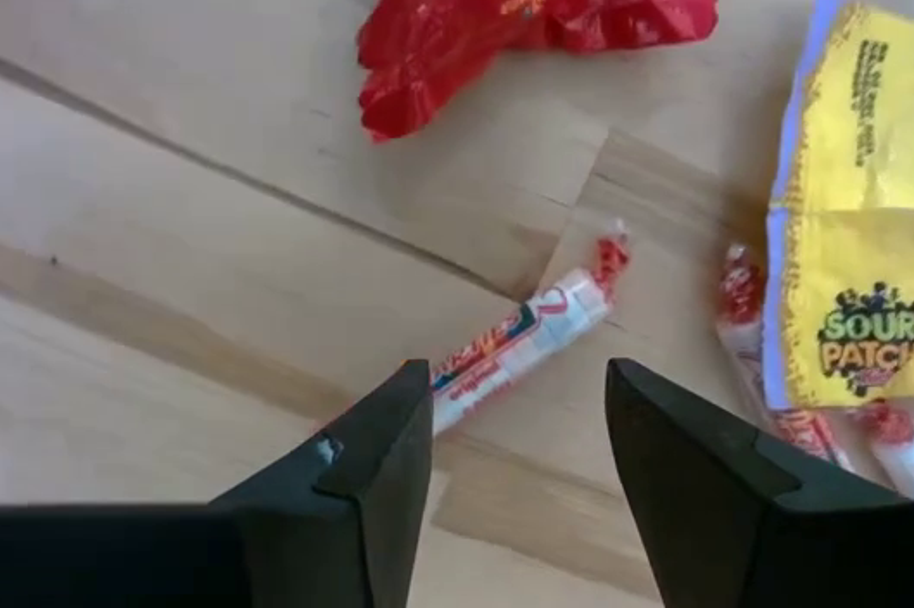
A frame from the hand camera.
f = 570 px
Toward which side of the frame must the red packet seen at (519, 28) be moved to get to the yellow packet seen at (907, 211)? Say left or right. Right
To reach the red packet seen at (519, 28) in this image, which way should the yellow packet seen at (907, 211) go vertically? Up
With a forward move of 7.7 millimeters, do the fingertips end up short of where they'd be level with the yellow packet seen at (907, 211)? Yes
